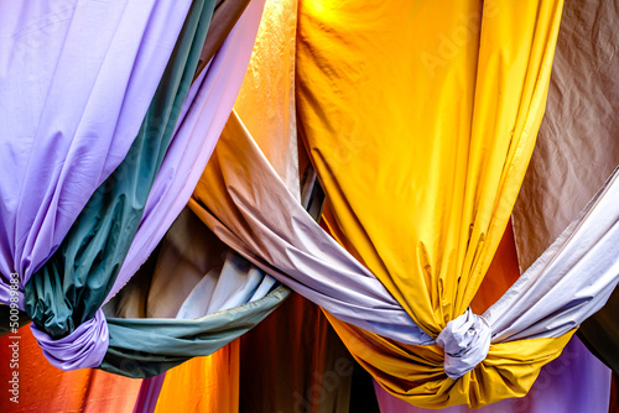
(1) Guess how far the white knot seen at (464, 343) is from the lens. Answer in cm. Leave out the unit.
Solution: 213.5
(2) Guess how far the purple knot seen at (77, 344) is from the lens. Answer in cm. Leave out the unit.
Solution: 184.9
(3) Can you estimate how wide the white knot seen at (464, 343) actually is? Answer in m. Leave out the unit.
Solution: 0.109
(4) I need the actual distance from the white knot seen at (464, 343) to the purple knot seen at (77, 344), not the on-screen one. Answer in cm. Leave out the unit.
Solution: 80.0
